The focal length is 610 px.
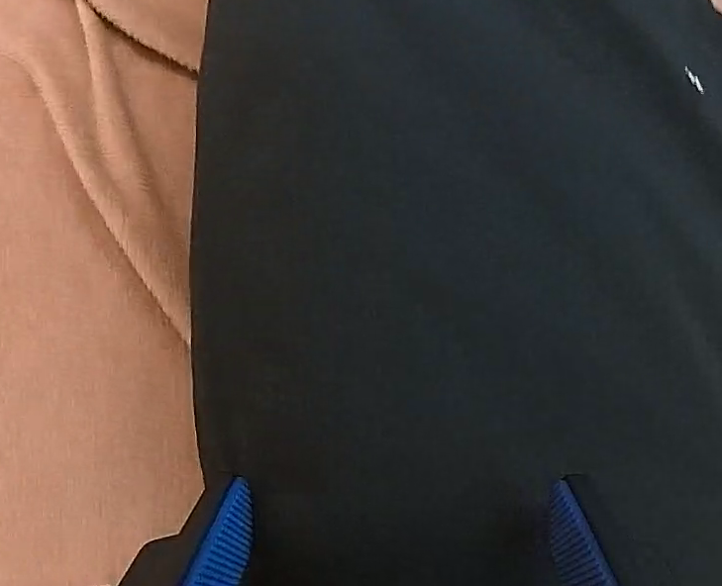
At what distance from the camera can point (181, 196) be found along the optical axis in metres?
0.15

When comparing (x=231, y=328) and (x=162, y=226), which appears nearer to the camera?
(x=231, y=328)

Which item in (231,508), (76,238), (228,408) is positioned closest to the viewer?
(231,508)

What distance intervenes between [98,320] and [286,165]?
62mm

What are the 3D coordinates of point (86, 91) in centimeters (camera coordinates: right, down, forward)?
(-8.0, -5.9, 15.7)

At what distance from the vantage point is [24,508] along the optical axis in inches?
4.80

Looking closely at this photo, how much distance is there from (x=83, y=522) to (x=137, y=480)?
1.7cm

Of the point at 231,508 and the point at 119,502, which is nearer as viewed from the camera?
the point at 231,508

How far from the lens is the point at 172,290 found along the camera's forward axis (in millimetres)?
146

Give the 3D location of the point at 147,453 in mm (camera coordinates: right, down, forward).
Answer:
(-53, 39, 138)

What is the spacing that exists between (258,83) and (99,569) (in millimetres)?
121

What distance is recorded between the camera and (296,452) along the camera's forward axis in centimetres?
11.8

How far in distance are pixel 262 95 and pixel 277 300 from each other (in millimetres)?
50

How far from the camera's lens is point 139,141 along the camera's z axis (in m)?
0.15

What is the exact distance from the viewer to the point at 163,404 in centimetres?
14.4

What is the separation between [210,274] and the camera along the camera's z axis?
12.8 cm

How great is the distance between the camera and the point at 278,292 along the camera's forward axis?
126 millimetres

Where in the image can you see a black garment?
(491,234)
